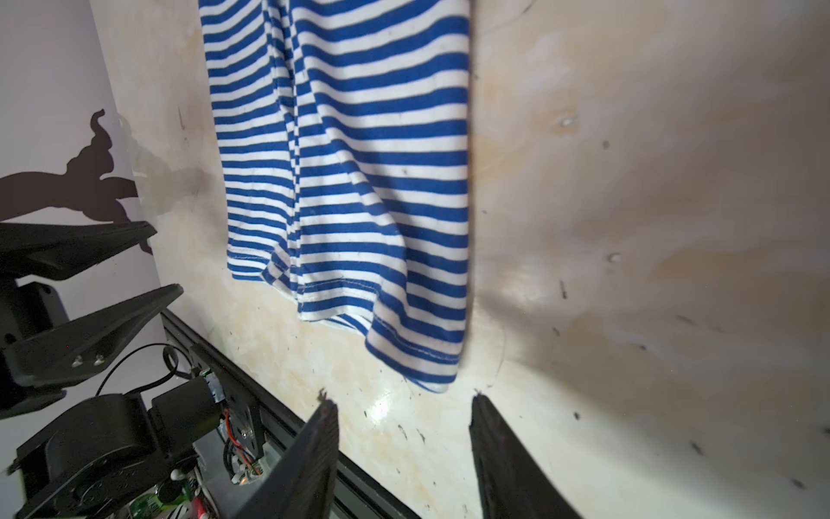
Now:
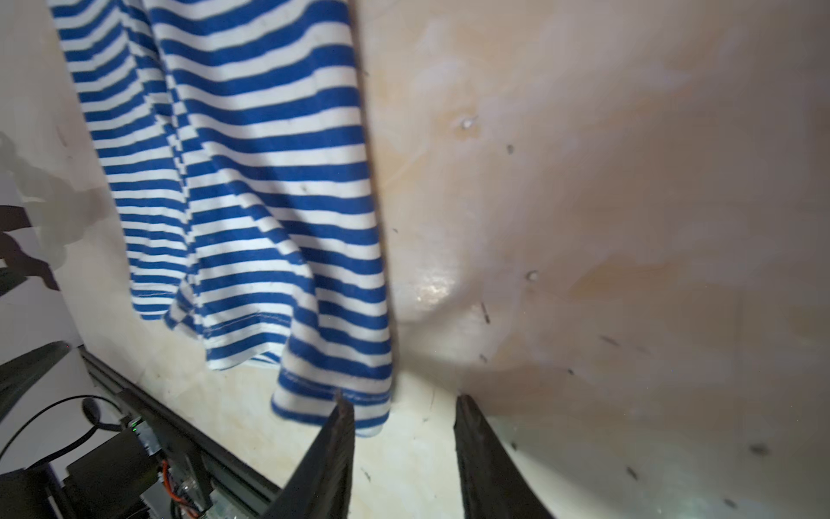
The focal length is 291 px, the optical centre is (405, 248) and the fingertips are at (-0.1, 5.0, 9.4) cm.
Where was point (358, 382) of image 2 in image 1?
[433, 342]
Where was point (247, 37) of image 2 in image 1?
[373, 44]
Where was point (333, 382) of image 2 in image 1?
[412, 339]
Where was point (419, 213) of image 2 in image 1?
[509, 197]
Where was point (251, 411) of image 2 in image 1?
[316, 370]
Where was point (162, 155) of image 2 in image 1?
[276, 139]
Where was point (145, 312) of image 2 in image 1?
[237, 272]
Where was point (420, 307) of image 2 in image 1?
[499, 280]
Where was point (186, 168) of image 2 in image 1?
[299, 150]
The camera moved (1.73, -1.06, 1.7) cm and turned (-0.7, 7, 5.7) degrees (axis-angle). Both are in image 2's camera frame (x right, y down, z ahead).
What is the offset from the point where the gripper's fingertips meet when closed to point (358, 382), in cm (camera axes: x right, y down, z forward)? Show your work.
Same point in image 1: (433, 342)
Lens distortion: small
Corrected for the turn = (433, 342) rotated by (0.7, -7, -5.7) degrees = (406, 336)
Shift in x = 406 − 358 = 48 px
Pixels from centre = 406 − 405 = 1 px
Depth = (focal length × move right − pixels from centre × move ahead) ÷ shift = (291 × 1.73 − 1 × 1.7) ÷ 48 = (503.43 − 1.7) ÷ 48 = 501.73 ÷ 48 = 10.5 cm
Right of the camera ≈ -1.7 cm
Down from the camera ≈ 4.5 cm
From the fingertips = (right, down, depth) − fingertips = (-1.7, 4.5, 10.5) − (-0.1, 5.0, 9.4) = (-1.6, -0.5, 1.1) cm
Between the fingers? maybe
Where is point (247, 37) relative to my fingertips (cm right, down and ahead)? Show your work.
Same point in image 1: (373, 44)
Lens distortion: small
Corrected for the turn = (373, 44) rotated by (0.7, -7, -5.7) degrees = (315, 39)
Shift in x = 315 − 247 = 68 px
Pixels from centre = 315 − 405 = -90 px
Depth = (focal length × move right − pixels from centre × move ahead) ÷ shift = (291 × 1.73 − (-90) × 1.7) ÷ 68 = (503.43 − (-153)) ÷ 68 = 656.43 ÷ 68 = 9.7 cm
Right of the camera ≈ -5.2 cm
Down from the camera ≈ -6.6 cm
From the fingertips = (right, down, depth) − fingertips = (-5.2, -6.6, 9.7) − (-0.1, 5.0, 9.4) = (-5.1, -11.6, 0.3) cm
Between the fingers? no
